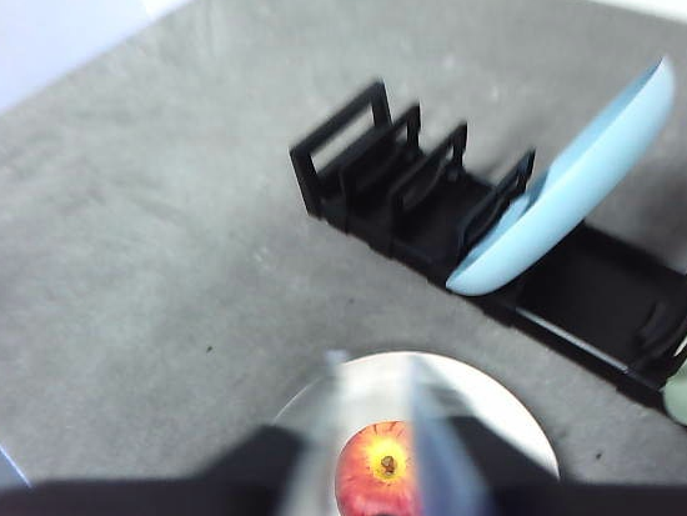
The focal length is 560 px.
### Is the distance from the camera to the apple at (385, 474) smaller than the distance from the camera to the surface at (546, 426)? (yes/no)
yes

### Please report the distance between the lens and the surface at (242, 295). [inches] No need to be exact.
20 in

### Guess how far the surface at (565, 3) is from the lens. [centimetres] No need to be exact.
72 cm

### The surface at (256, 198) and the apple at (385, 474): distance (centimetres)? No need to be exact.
34 cm

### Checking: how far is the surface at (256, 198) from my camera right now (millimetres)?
575 mm

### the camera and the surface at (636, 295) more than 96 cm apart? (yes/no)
no

